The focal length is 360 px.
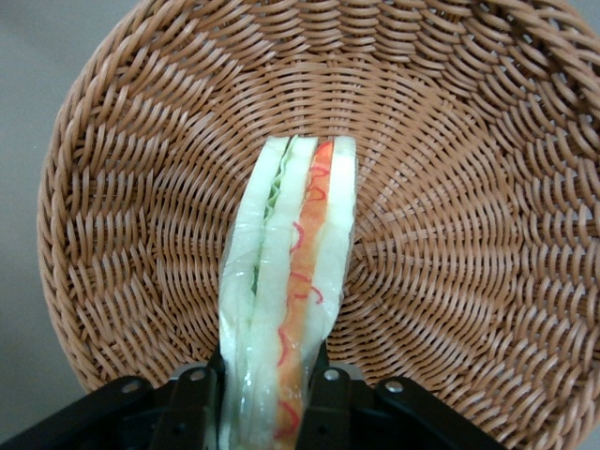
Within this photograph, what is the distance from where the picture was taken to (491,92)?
7.09 inches

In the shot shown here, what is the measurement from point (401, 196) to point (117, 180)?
0.517ft

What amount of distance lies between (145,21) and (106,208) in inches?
3.84

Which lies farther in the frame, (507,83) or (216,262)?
(216,262)

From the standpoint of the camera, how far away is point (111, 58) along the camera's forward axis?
0.538 feet

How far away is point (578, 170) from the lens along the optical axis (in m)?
0.169

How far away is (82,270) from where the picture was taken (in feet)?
0.637

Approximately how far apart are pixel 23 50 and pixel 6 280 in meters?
0.149

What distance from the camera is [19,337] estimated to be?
0.825 feet

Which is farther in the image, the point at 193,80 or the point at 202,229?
the point at 202,229

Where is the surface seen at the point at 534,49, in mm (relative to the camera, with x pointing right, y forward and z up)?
(99, 154, 77)

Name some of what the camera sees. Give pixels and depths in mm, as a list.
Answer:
- sandwich (290,280): 139 mm
- basket weave (449,206): 200 mm

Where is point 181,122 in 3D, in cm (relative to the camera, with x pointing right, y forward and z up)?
(-6.8, 20.4, 6.1)

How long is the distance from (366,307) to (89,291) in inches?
6.13

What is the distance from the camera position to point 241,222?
15.2cm

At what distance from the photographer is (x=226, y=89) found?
202 mm

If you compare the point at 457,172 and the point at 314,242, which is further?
the point at 457,172

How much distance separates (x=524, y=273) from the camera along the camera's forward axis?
0.204 meters
